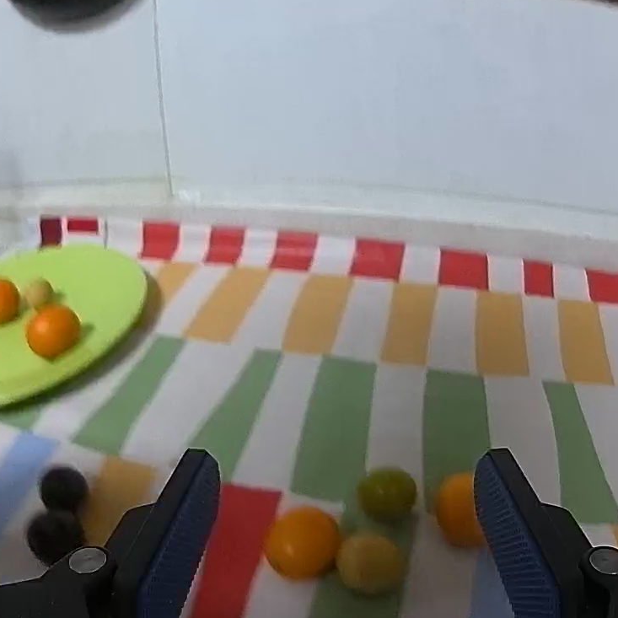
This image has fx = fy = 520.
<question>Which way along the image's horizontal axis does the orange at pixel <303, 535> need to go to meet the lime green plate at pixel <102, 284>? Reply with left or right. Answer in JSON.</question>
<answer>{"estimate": "left"}</answer>
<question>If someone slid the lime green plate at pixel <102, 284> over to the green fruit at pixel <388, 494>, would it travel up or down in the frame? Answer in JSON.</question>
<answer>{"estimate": "down"}</answer>
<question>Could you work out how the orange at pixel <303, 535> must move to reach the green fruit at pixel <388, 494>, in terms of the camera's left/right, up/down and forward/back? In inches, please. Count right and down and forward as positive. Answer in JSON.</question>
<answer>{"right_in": 1.5, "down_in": -0.4, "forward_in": 1.0}</answer>
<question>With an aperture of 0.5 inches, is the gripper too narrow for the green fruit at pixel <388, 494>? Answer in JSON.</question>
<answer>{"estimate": true}</answer>
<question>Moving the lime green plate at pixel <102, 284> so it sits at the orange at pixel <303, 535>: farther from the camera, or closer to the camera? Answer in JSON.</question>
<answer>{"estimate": "closer"}</answer>
